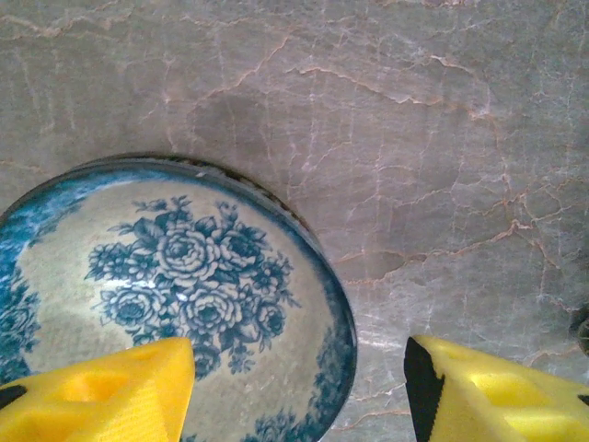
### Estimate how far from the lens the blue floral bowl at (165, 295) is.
Approximately 15.2 cm

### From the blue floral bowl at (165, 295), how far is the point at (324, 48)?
Approximately 12.9 cm

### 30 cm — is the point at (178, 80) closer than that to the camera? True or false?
True

